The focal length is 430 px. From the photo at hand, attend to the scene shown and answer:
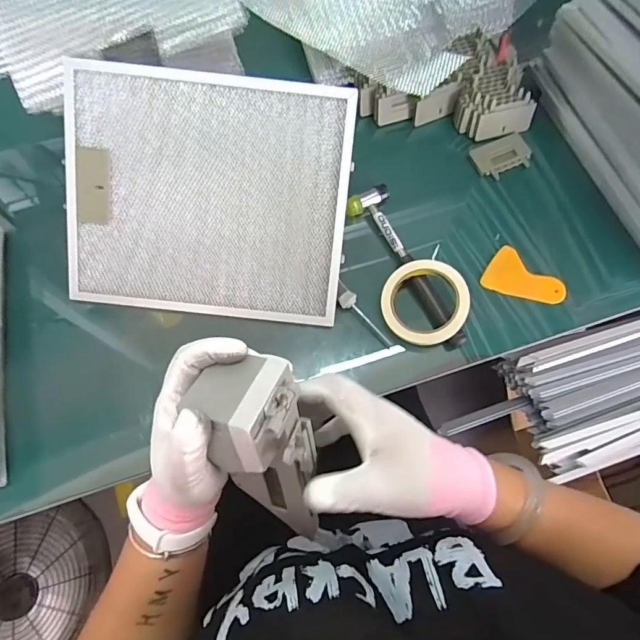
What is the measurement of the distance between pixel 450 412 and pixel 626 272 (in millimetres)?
673

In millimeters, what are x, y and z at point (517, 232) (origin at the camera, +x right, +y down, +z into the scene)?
(352, -156, 791)

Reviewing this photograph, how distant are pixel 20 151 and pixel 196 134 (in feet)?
1.931

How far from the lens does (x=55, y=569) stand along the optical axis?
2.894ft

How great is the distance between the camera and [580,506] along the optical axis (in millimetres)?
364

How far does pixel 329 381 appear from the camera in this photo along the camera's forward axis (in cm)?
33.2

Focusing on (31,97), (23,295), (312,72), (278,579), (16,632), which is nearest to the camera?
(278,579)

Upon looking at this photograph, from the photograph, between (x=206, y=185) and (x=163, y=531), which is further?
(x=206, y=185)

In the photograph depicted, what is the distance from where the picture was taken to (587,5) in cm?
53.6

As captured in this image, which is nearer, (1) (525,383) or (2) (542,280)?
(2) (542,280)

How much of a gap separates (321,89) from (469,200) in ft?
1.562

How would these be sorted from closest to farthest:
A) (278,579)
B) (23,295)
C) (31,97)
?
(278,579), (31,97), (23,295)

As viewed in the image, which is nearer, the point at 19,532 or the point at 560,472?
the point at 560,472

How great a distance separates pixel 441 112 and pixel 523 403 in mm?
468

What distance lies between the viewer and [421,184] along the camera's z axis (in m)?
0.979

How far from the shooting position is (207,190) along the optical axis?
526 millimetres

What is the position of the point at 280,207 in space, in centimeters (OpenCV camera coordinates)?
(-4.9, -13.7, 53.0)

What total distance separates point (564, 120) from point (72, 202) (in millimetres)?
674

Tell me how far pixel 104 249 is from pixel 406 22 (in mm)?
501

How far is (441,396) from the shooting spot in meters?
1.218

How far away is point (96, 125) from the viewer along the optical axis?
0.501m

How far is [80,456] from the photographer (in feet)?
3.419

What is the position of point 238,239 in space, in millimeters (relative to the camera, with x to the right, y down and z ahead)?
(-102, -100, 535)
